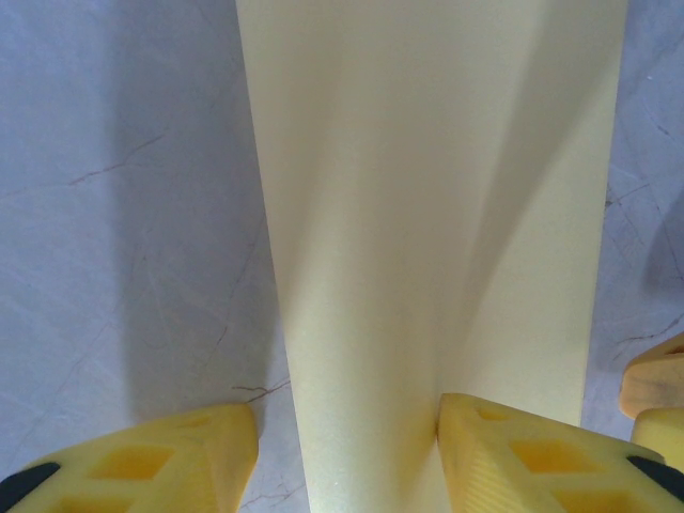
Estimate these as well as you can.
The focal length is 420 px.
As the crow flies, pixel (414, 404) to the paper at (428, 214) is 5 centimeters.
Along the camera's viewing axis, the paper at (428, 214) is 9 centimeters out.
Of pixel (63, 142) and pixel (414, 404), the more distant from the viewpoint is pixel (414, 404).
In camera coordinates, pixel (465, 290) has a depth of 10 centimeters.
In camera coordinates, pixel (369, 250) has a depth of 9 centimeters.
